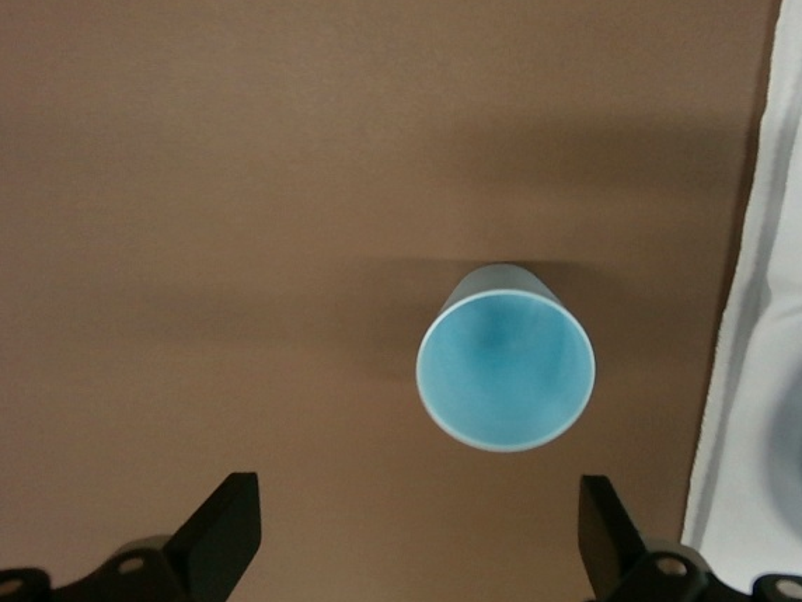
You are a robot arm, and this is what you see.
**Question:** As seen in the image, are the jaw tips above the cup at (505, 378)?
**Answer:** no

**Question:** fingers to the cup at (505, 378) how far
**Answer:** 14.0 cm

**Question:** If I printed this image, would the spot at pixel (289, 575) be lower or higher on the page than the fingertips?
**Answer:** lower

